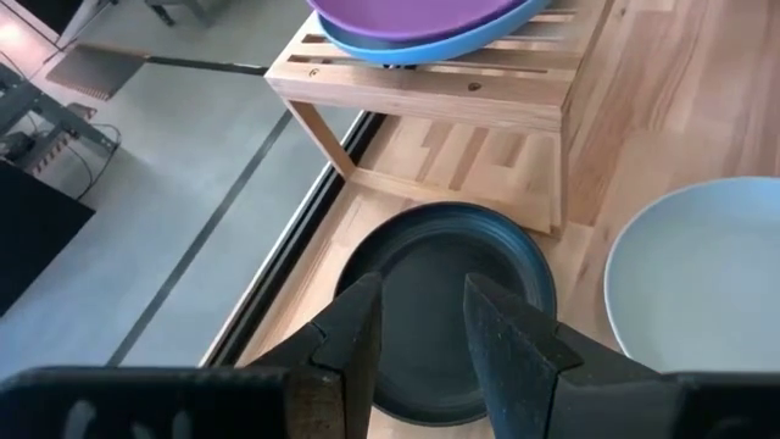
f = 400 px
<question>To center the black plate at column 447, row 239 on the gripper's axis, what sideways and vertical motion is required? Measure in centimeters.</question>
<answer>right: 4.2 centimeters, then down: 9.1 centimeters</answer>
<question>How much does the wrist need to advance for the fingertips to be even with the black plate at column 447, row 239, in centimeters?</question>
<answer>25.9 centimeters</answer>
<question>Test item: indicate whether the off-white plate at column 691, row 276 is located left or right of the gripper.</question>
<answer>right</answer>
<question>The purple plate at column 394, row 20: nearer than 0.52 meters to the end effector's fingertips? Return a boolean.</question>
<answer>true</answer>
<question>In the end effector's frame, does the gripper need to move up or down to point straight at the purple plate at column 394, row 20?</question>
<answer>up</answer>
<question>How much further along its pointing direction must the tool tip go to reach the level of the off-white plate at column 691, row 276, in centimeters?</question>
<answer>17.2 centimeters</answer>
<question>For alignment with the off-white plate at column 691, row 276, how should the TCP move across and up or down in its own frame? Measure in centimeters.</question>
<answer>right: 21.8 centimeters, then down: 8.5 centimeters</answer>
